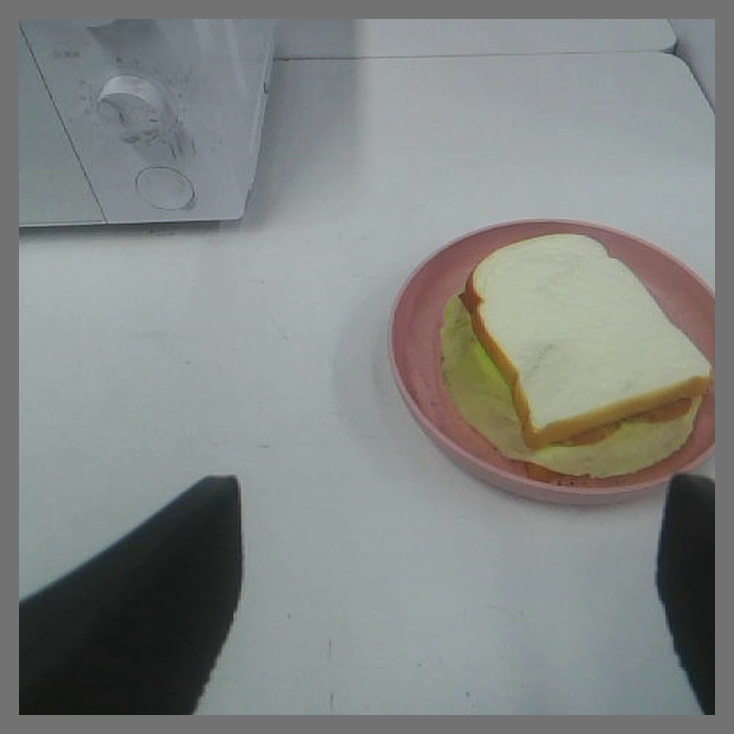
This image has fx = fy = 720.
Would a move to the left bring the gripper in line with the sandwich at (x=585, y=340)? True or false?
False.

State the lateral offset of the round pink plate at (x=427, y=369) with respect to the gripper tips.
Left by 10mm.

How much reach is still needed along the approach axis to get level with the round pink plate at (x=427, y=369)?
302mm.

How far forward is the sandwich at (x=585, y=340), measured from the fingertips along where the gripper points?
275mm.

